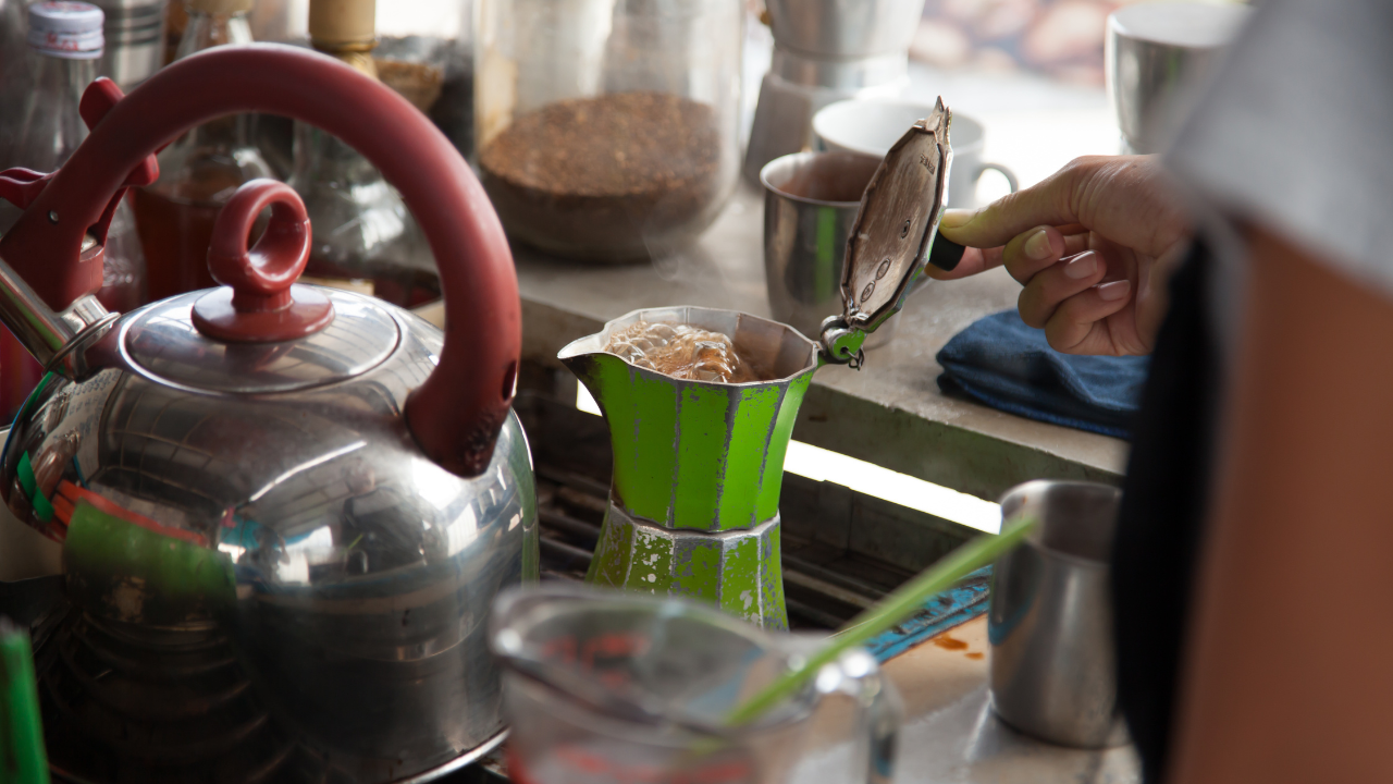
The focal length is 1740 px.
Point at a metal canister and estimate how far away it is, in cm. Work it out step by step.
Location: (1058, 616)
Opposite edges: (1058, 482), (1058, 743)
Size in pixels = 743 - 482 = 261 px
Actual size ~ 10.7 cm
Depth = focal length * actual size / size in pixels = 1740 * 10.7 / 261 = 71.3 cm
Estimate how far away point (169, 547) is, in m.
0.661
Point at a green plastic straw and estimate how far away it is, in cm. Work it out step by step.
Location: (888, 614)
Opposite edges: (726, 723), (1033, 519)
Size in pixels = sqrt((1033 - 726)**2 + (723 - 519)**2) = 369 px
Actual size ~ 11.5 cm
Depth = focal length * actual size / size in pixels = 1740 * 11.5 / 369 = 54.2 cm
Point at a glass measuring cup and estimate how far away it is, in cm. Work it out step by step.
Location: (673, 694)
Opposite edges: (503, 665), (896, 730)
Size in pixels = sqrt((896 - 503)**2 + (730 - 665)**2) = 398 px
Actual size ~ 12.6 cm
Depth = focal length * actual size / size in pixels = 1740 * 12.6 / 398 = 55.1 cm
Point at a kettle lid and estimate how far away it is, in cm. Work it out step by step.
Location: (261, 311)
Opposite edges: (122, 331), (374, 301)
Size in pixels = sqrt((374 - 122)**2 + (331 - 301)**2) = 254 px
Actual size ~ 10.3 cm
Depth = focal length * actual size / size in pixels = 1740 * 10.3 / 254 = 70.6 cm
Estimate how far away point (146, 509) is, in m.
0.664
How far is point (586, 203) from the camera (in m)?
1.153
